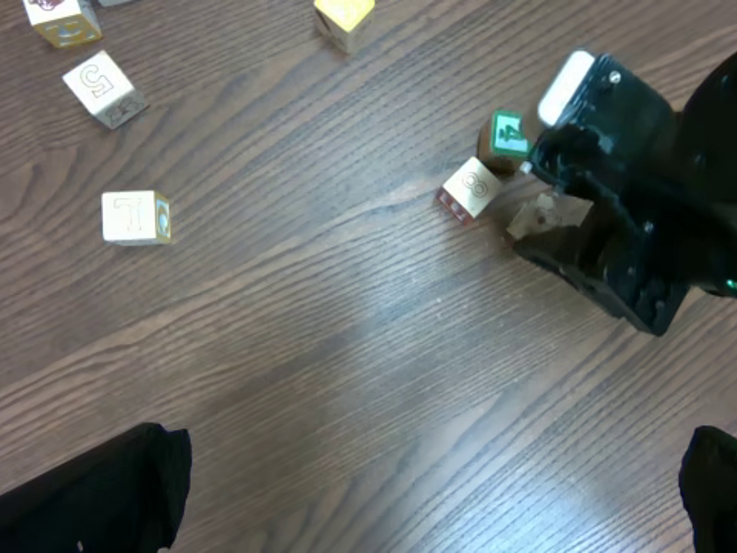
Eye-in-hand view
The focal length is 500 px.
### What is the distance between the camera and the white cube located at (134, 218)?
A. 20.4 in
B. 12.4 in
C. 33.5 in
B

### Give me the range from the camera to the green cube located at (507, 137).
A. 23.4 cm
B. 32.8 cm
B

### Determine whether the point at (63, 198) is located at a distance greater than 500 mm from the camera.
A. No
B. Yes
A

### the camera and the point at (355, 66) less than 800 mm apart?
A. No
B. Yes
B

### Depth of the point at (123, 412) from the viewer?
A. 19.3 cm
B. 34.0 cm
B

